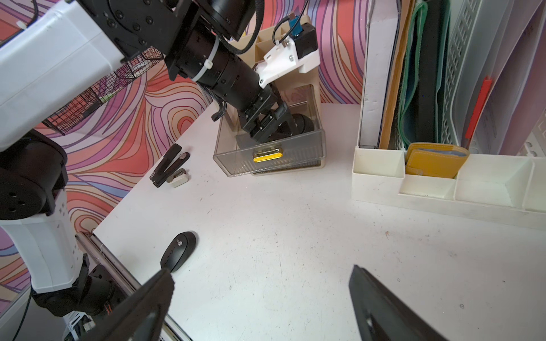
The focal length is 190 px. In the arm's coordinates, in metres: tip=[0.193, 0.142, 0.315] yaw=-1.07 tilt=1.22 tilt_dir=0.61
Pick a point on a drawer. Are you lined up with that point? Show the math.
Drawer: pixel (295, 153)
Going straight down, the gripper lands at: (315, 335)
Error right in the image ≈ 0.016 m (measured in the arm's xy plane; from this camera angle, the point appears left of the landing spot)
Error up in the image ≈ 0.227 m
Image right, in the arm's axes = (cos(yaw), sin(yaw)) = (cos(-1.07), sin(-1.07)) = (0.480, -0.877)
Image up, in the arm's axes = (-sin(yaw), cos(yaw)) = (0.877, 0.480)
Move = error right × image right + error up × image up = 0.016 × (0.480, -0.877) + 0.227 × (0.877, 0.480) = (0.207, 0.095) m
Target = tip + move = (0.193, 0.142) + (0.207, 0.095) = (0.400, 0.237) m
Distance to move = √(0.207² + 0.095²) = 0.228 m
Lined up (within 0.02 m)? 0.228 ≥ 0.02, so no
